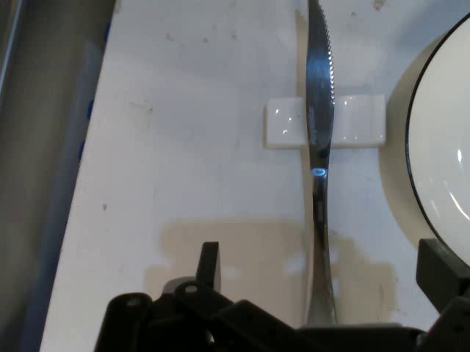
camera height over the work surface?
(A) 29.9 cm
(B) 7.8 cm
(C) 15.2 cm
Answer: A
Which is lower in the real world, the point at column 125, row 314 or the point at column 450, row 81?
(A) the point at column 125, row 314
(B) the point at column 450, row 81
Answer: B
